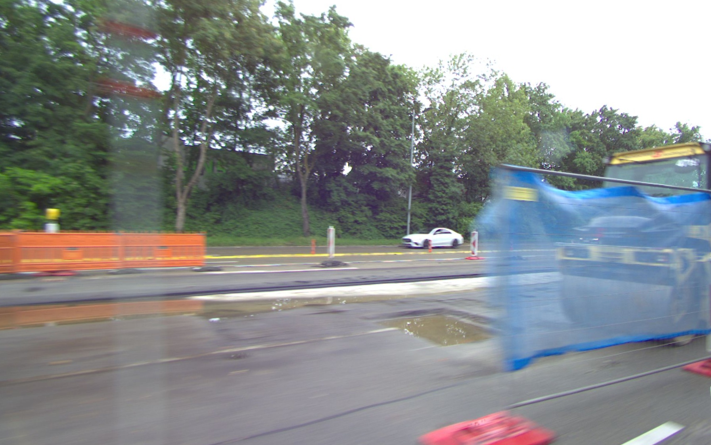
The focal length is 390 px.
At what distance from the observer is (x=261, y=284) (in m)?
8.99

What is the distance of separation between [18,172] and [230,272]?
14.8 m

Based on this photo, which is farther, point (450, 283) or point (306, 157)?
point (306, 157)

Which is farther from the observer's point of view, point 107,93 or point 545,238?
point 545,238

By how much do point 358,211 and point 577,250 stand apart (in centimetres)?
2517

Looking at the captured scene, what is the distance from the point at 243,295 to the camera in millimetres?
8145

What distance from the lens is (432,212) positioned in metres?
32.5

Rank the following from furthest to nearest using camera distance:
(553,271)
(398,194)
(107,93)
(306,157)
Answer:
1. (398,194)
2. (306,157)
3. (553,271)
4. (107,93)

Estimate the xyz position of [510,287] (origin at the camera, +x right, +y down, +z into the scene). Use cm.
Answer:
(126, 51, 317)

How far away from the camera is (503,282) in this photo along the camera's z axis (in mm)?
3143

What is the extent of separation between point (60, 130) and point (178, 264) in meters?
15.9

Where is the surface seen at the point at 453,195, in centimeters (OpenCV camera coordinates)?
(808, -215, 3234)

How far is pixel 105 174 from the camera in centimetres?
2100

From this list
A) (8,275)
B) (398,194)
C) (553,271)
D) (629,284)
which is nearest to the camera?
(553,271)

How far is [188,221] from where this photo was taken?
77.1ft

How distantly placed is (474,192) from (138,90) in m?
40.4

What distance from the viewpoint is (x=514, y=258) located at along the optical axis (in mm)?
3182

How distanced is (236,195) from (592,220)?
23.9 meters

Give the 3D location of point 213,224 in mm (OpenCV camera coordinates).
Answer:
(-8773, 107, 23994)

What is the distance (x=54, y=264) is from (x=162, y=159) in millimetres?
22595

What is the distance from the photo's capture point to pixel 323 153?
103ft

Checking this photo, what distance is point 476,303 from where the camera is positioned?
832 cm

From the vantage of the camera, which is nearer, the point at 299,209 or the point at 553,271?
the point at 553,271
